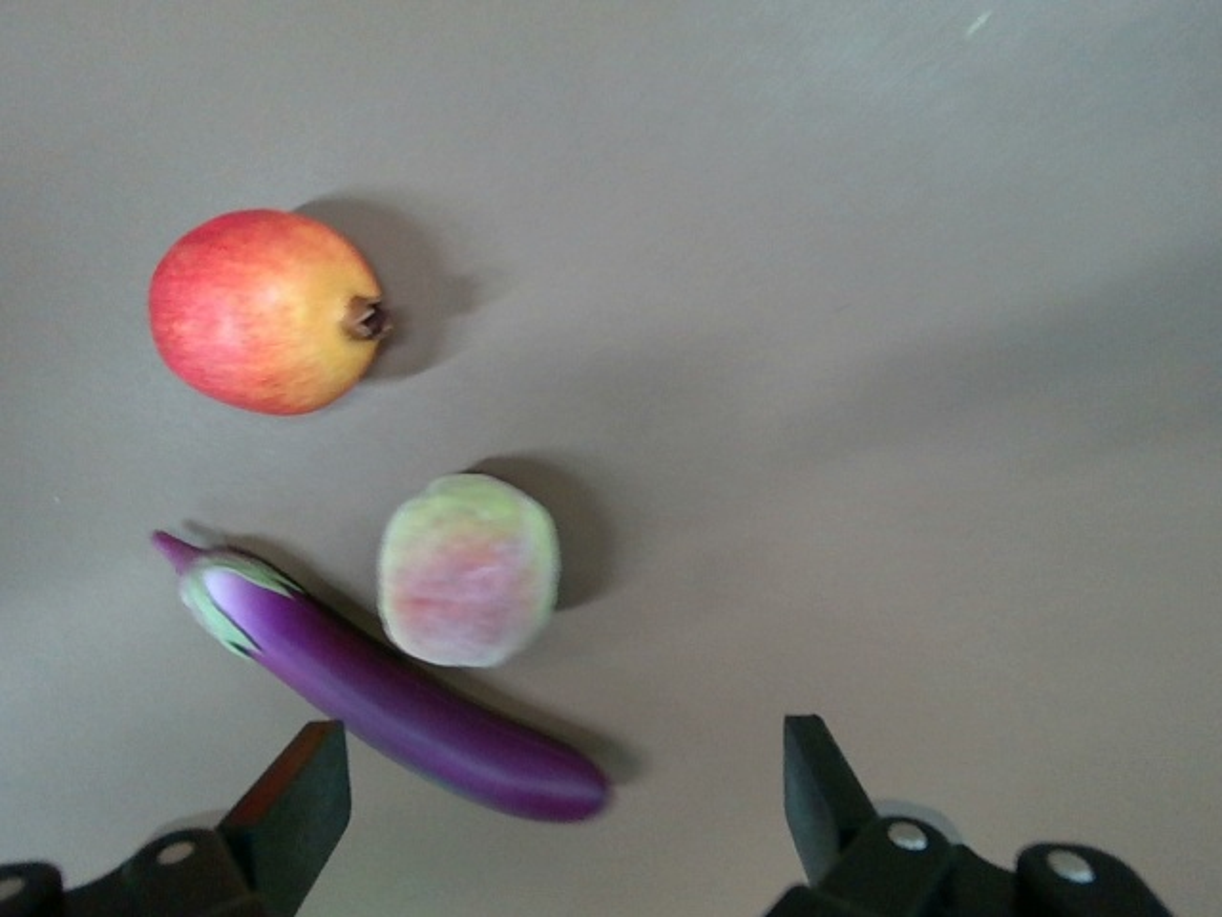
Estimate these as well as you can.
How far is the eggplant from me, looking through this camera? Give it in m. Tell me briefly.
The depth is 0.332 metres.

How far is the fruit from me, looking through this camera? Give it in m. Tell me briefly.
The depth is 0.276 metres.

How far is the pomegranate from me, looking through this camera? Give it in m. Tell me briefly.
The depth is 0.246 metres.

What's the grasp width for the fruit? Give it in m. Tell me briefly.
Maybe 0.073 metres.

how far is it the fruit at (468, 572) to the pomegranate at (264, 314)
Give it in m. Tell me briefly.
Looks like 0.114 metres.

